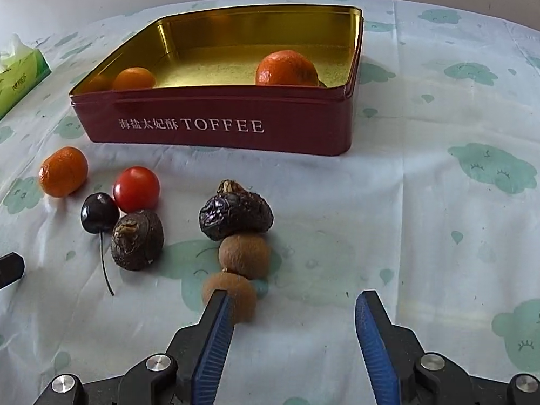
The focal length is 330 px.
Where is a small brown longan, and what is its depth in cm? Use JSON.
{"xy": [237, 287], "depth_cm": 14.4}
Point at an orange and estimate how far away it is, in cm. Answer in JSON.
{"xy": [63, 172], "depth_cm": 19.8}
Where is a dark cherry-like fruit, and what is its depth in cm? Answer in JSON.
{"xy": [99, 214], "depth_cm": 17.8}
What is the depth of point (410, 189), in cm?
19.5
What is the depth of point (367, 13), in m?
0.40
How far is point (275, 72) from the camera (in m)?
0.19
